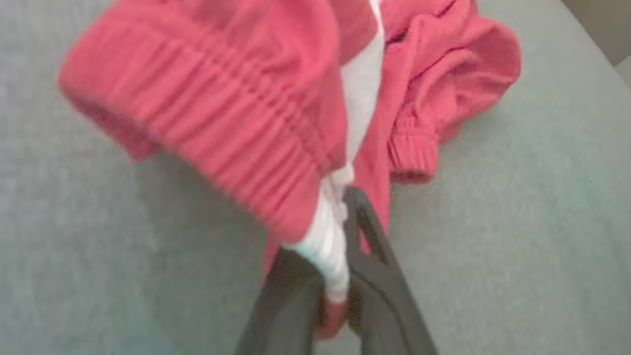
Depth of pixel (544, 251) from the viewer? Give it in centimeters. 24.6 cm
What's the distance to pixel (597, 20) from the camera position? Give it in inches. 30.9 in
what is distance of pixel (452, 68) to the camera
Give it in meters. 0.188 m
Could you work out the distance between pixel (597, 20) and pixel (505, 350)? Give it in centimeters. 83.6 cm
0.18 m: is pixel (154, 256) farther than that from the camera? No
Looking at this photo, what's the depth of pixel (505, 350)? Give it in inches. 7.8 in
